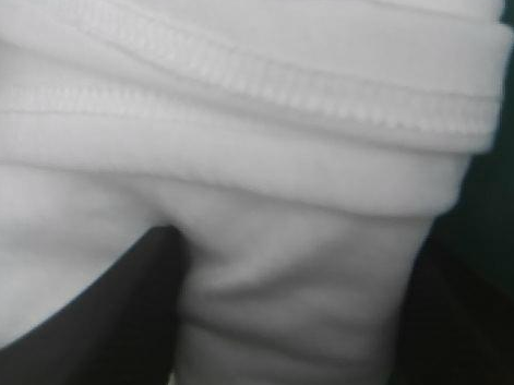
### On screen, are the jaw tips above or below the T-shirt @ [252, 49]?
Below.

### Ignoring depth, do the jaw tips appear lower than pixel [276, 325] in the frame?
No.

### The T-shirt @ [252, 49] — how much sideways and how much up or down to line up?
Left 0.00 meters, up 0.05 meters.

